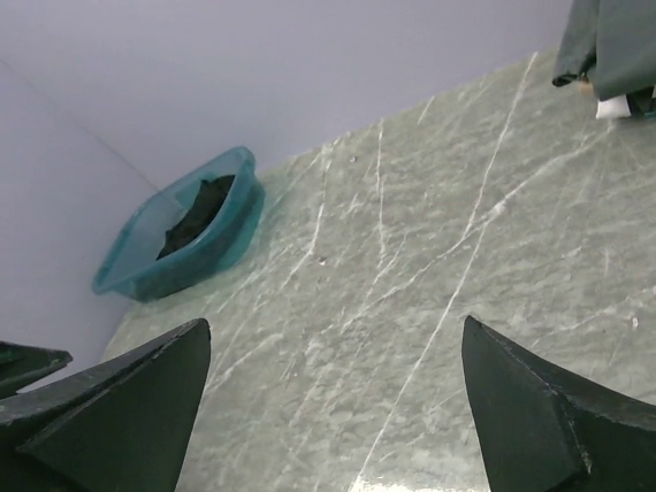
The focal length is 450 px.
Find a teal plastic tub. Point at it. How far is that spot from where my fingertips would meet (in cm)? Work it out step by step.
Where the fingertips would meet: at (334, 330), depth ≈ 14.9 cm
Teal plastic tub: at (200, 258), depth ≈ 70.4 cm
Ahead = object depth - fingertip depth = 70.4 - 14.9 = 55.5 cm
Right of the fingertips ≈ -22.8 cm
Down from the fingertips ≈ -4.3 cm
Straight-line distance = √(ahead² + right² + down²) = √(55.5² + (-22.8)² + (-4.3)²) = 60.2 cm
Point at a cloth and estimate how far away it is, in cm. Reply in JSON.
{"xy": [628, 45], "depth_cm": 37.3}
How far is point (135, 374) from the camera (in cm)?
9.9
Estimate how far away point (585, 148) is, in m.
0.451
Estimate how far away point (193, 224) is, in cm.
85.1
